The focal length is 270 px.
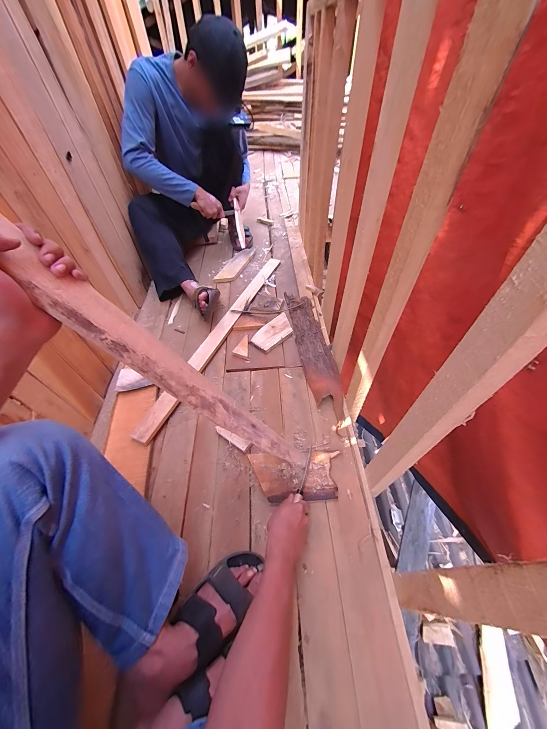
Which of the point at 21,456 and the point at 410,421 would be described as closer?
the point at 21,456

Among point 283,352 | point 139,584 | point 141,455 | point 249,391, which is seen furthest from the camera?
point 283,352

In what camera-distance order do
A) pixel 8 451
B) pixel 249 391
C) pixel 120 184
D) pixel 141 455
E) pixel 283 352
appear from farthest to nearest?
pixel 120 184 > pixel 283 352 > pixel 249 391 > pixel 141 455 > pixel 8 451

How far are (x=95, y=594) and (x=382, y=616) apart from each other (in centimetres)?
49.2

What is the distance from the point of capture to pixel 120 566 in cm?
37.0

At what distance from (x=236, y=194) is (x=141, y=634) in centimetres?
140.6

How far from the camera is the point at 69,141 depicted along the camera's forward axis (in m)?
0.73

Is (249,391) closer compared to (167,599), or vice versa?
(167,599)

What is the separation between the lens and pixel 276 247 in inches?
52.48

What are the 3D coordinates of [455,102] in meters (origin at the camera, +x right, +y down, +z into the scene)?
(0.190, -0.272, 0.275)

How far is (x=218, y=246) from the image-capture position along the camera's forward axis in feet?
4.51

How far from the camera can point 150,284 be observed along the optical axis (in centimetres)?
115.2

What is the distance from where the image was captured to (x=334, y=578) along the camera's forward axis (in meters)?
0.53

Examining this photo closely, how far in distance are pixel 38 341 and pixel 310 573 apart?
0.61 metres

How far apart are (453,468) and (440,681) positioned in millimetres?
656

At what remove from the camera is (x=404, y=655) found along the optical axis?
460 millimetres

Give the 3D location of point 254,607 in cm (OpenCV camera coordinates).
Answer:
(-2.7, 33.8, 36.8)

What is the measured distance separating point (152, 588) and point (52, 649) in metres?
0.12

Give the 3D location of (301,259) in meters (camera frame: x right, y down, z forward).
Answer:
(0.134, -0.507, 1.277)

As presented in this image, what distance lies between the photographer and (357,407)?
2.355 feet

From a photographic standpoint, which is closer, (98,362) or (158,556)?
(158,556)

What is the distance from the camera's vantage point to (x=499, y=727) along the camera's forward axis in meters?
0.79

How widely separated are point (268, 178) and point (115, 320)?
6.830ft
